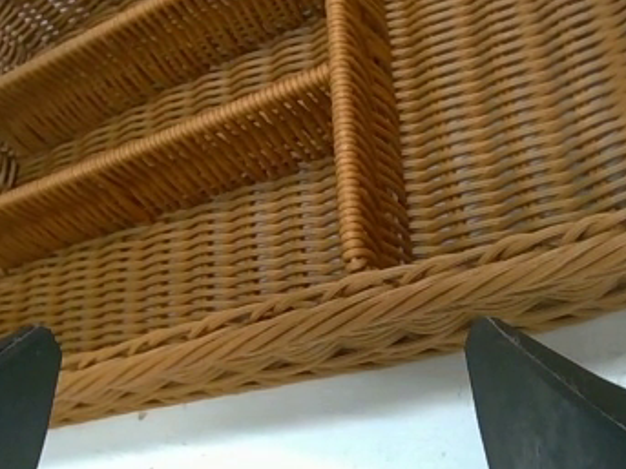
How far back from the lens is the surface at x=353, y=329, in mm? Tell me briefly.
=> Relative to the camera, the surface at x=353, y=329 sits at a depth of 218 millimetres.
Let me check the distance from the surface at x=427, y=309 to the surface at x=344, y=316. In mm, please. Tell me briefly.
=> As the crow flies, the surface at x=427, y=309 to the surface at x=344, y=316 is 26 millimetres.
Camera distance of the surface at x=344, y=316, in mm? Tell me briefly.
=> Looking through the camera, the surface at x=344, y=316 is about 218 millimetres away.
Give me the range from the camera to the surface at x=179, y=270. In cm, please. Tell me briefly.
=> In this image, the depth of the surface at x=179, y=270 is roughly 34.1 centimetres.
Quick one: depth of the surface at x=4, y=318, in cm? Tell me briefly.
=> The surface at x=4, y=318 appears at a camera distance of 38.9 centimetres.
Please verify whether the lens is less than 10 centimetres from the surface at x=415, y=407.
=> No.
